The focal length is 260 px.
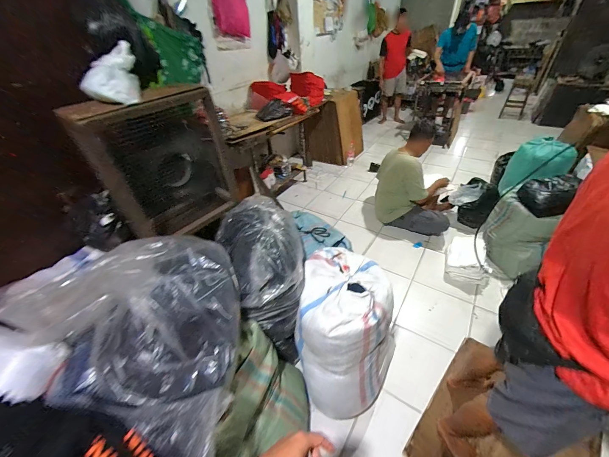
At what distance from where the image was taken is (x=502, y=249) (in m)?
1.857

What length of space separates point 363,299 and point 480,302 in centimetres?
117.8

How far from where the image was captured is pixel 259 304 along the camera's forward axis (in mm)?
975

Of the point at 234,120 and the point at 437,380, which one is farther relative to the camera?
the point at 234,120

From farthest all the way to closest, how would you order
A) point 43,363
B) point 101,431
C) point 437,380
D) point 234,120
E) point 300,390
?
1. point 234,120
2. point 437,380
3. point 300,390
4. point 43,363
5. point 101,431

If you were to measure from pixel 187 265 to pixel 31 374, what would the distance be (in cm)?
51.4

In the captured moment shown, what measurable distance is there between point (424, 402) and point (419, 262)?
0.999 m

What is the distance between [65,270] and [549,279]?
5.737ft

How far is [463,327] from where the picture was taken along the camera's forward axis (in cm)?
160.3

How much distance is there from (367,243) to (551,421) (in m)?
1.670

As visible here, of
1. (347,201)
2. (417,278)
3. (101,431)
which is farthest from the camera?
(347,201)

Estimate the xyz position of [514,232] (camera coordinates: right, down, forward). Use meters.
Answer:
(1.458, 0.029, 1.774)

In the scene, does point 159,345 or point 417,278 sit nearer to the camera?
point 159,345

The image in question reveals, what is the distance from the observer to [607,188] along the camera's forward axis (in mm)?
481

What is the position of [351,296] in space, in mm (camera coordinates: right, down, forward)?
(195, 283, 1057)

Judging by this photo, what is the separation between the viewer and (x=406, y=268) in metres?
1.961

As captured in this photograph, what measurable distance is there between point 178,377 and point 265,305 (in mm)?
373

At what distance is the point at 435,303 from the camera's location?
5.739 ft

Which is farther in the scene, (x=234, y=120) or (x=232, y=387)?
(x=234, y=120)

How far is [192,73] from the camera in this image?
4.416 feet

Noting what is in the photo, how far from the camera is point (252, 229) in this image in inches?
43.60

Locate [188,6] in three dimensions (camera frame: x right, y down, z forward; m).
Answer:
(-0.889, -1.696, 1.969)

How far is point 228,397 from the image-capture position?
71.7 cm
